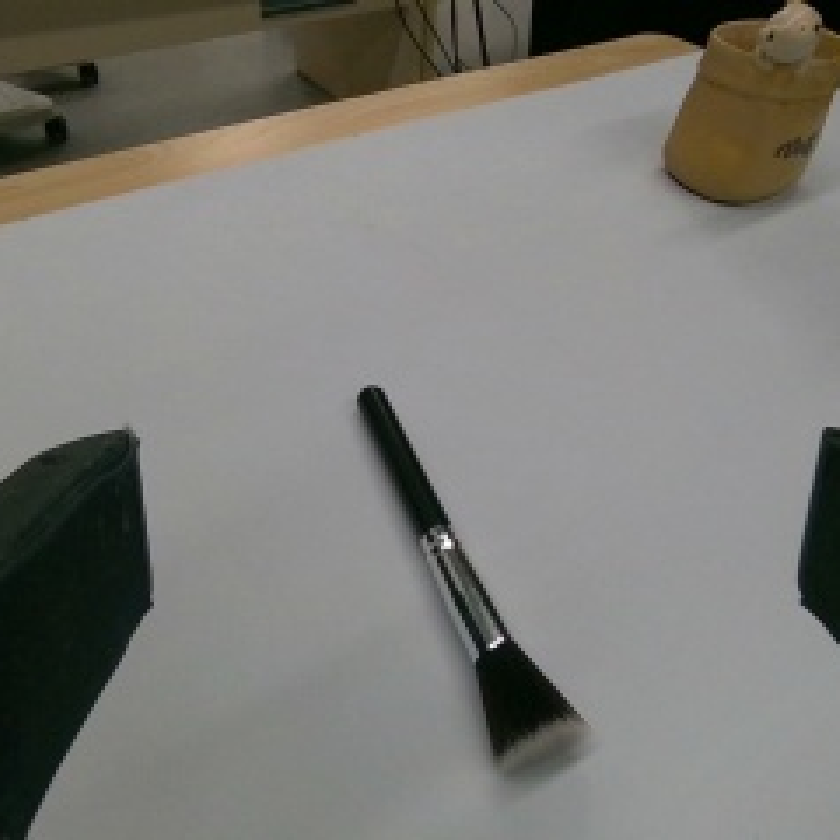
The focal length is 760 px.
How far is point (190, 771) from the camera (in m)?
0.200
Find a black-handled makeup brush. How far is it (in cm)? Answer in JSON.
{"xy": [537, 726], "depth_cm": 20.2}
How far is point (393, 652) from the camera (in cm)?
22.7
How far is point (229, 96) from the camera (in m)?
1.992
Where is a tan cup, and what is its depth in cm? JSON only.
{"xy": [754, 113], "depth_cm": 39.7}
